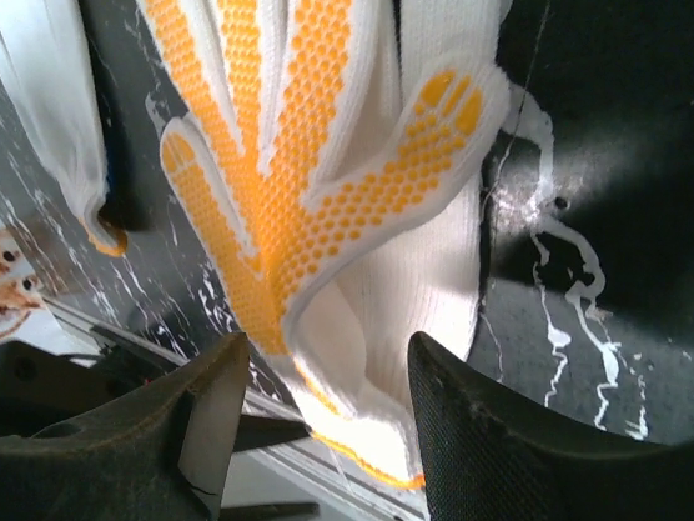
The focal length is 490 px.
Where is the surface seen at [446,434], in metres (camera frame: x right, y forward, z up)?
(0.021, 0.103, -0.037)

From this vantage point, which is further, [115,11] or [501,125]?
[115,11]

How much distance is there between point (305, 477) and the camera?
367 millimetres

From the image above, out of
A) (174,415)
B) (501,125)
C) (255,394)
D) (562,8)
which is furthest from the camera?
(255,394)

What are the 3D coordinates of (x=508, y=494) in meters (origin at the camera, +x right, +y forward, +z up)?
(0.022, 0.066, -0.032)

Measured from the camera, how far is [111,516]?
5.9 cm

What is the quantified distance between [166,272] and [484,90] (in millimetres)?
276

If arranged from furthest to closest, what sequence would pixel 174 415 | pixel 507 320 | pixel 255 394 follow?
pixel 255 394 > pixel 507 320 > pixel 174 415

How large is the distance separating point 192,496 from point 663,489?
79 mm

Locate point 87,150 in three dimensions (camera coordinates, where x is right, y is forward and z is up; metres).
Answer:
(-0.157, 0.293, 0.066)

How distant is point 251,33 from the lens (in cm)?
14.3

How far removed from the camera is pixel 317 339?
0.499ft

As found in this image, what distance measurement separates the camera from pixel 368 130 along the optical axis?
0.137m

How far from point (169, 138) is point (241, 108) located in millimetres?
69

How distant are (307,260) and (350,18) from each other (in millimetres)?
63

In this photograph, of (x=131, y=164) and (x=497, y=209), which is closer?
(x=497, y=209)

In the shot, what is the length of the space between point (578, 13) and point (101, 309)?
0.534 meters

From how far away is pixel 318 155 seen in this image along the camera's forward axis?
137mm

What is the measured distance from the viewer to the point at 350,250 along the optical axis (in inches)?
5.12

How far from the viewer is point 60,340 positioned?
0.757 meters

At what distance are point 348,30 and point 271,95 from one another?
3.1 centimetres

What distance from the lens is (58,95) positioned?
0.287m

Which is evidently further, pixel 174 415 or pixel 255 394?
pixel 255 394
